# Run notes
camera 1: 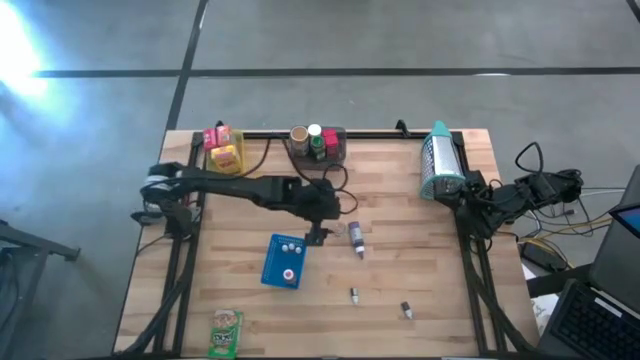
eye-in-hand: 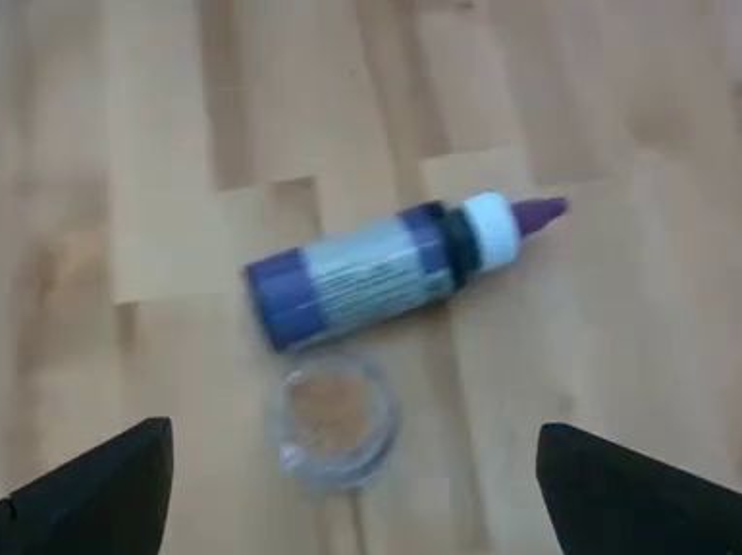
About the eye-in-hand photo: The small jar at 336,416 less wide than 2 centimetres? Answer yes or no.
no
